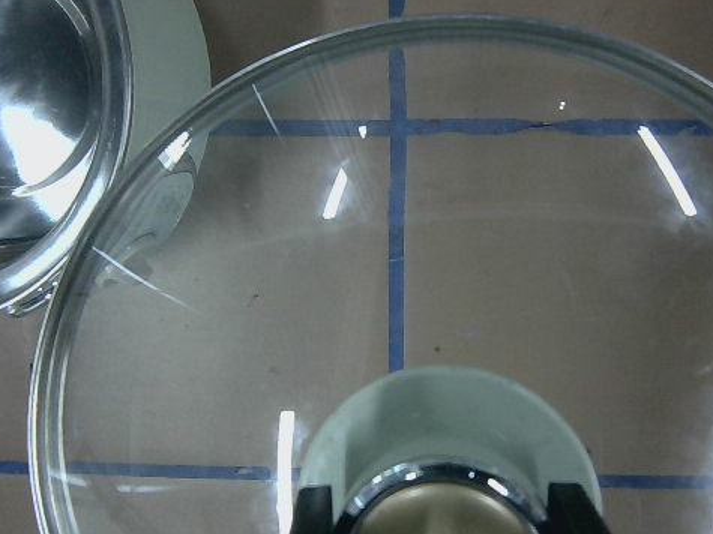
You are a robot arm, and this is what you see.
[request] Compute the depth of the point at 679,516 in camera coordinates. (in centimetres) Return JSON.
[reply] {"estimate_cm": 45.4}
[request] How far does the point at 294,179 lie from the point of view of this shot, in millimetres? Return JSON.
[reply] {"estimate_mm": 402}
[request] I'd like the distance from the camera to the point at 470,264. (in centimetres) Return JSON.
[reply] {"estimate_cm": 43.5}
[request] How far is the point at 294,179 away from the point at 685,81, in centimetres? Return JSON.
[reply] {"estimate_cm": 25.3}
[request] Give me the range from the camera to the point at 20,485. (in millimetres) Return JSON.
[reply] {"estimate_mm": 507}
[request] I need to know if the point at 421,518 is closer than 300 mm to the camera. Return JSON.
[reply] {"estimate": true}
